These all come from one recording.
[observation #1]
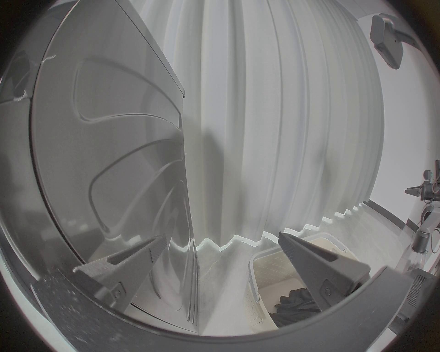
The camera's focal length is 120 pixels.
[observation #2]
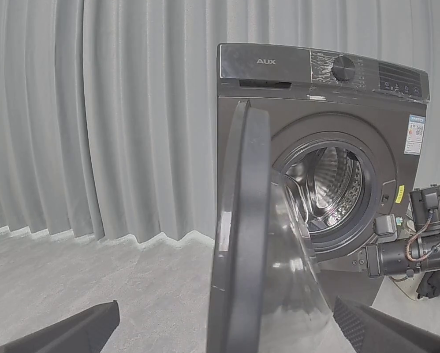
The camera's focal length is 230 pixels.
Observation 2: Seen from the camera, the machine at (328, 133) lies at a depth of 21.1 in.
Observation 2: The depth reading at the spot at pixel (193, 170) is 44.1 in.
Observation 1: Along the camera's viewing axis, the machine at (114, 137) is 2.9 in out.
